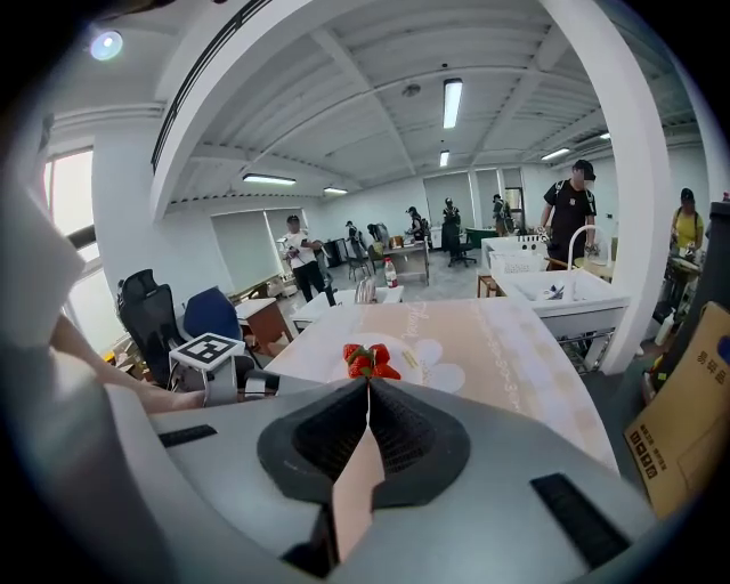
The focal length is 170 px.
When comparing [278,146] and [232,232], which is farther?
[232,232]

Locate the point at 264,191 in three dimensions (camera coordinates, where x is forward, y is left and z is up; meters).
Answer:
(3.508, 2.599, 2.527)

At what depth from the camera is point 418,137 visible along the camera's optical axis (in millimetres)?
2707

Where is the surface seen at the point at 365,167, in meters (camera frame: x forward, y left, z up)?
(3.844, 0.085, 3.238)

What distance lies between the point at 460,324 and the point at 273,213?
531.5cm

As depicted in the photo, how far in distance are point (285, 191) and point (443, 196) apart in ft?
15.10

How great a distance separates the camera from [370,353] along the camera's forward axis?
20.9cm

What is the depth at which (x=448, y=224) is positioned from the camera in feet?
11.74

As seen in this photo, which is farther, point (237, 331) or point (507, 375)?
point (237, 331)

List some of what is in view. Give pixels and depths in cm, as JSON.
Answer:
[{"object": "strawberries", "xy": [367, 362], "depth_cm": 20.2}]

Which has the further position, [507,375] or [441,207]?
[441,207]

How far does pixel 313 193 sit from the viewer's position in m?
4.70

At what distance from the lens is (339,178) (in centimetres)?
405.0

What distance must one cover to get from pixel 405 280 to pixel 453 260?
1.39 metres

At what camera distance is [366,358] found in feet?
0.67

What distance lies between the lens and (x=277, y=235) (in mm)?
4409

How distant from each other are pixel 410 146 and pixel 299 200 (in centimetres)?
344.4

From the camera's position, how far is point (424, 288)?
2.95 metres
